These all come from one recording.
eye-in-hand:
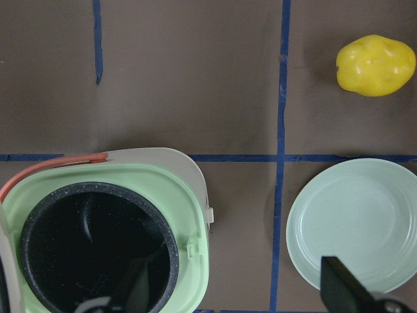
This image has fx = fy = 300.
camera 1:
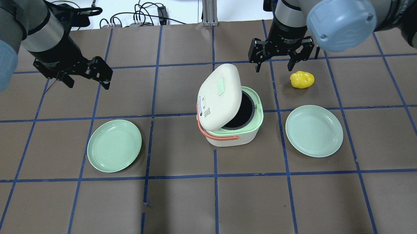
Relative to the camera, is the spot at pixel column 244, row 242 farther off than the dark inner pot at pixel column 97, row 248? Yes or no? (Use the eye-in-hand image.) Yes
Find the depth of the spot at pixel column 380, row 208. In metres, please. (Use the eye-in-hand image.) 0.417 m
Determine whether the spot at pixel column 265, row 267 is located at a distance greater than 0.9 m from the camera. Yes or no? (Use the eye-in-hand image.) No
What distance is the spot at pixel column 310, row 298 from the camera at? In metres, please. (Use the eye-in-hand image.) 0.451 m
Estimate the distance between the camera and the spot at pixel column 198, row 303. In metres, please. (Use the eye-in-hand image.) 0.269 m
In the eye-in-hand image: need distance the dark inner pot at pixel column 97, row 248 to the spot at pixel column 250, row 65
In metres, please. 0.301 m
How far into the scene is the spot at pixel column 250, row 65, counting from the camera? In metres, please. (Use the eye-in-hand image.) 0.398 m
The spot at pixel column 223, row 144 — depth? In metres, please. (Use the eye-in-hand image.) 0.417 m
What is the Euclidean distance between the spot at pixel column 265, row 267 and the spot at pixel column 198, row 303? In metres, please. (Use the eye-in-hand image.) 0.201 m
